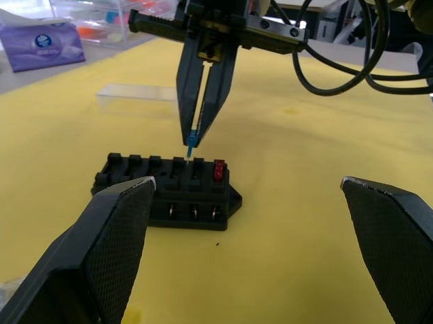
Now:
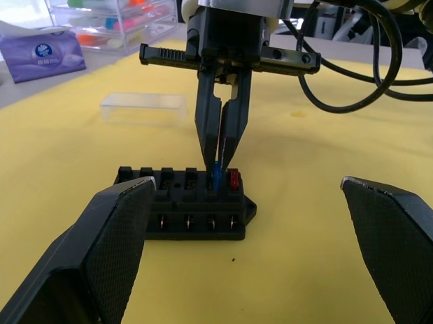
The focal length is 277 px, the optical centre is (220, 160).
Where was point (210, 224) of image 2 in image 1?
[192, 213]
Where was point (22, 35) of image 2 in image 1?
[22, 25]
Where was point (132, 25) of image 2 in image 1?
hidden
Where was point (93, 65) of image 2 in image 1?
[92, 58]
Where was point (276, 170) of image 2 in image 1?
[264, 165]
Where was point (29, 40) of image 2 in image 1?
[29, 30]
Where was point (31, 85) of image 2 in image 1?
[29, 75]
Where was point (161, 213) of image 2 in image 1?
hidden
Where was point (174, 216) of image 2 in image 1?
[158, 204]
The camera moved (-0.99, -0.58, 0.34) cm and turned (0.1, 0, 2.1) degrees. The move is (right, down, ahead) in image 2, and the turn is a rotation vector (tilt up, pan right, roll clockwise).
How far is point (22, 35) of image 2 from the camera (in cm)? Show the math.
Same point in image 1: (22, 25)
Lens distortion: small
With the camera's turn undone = (22, 25) rotated by (-0.1, 0, -2.1) degrees = (17, 33)
Shift in x = 17 - 22 = -5 px, too small to triangulate
Depth by eye ≈ 43.6 cm
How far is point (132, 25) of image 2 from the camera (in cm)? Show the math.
Same point in image 1: hidden, so can't triangulate
Depth by eye ≈ 57.8 cm
